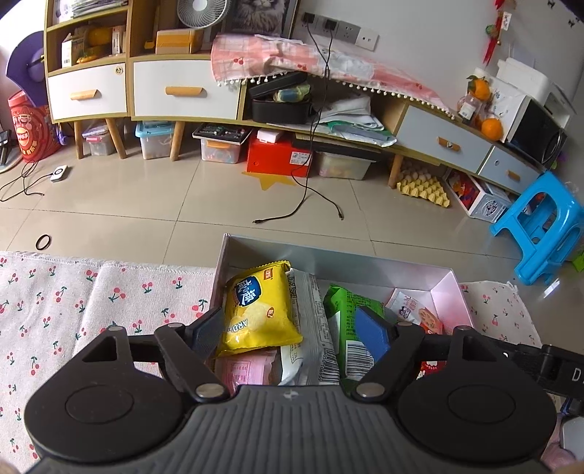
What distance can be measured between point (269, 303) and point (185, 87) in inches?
30.70

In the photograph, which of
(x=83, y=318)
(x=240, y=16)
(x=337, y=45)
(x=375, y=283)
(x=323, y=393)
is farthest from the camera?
(x=337, y=45)

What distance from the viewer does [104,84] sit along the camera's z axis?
2.002ft

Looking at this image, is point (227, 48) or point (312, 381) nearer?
point (312, 381)

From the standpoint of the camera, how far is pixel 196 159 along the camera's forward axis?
93.5cm

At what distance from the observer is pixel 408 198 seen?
1.049m

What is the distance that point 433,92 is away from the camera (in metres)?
0.774

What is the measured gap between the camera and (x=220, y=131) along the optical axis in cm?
83.3

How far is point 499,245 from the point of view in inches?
39.98

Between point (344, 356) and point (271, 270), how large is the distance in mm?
87

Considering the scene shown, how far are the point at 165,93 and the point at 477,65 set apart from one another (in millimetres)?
1297

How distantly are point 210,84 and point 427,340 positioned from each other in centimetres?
84.7

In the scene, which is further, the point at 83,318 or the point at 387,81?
the point at 387,81

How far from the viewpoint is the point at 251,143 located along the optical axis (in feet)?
2.820

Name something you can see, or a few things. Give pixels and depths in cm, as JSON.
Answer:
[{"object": "cherry-print cloth", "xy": [73, 292], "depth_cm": 19.8}, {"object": "white packet", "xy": [310, 310], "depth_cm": 19.5}, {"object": "green packet", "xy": [341, 303], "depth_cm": 21.1}, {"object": "yellow chip bag", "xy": [256, 310], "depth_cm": 18.4}]

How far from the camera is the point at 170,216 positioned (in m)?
0.736

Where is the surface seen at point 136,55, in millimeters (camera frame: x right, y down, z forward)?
(-469, -590, 578)

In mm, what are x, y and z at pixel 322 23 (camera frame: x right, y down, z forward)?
(120, -812, 730)
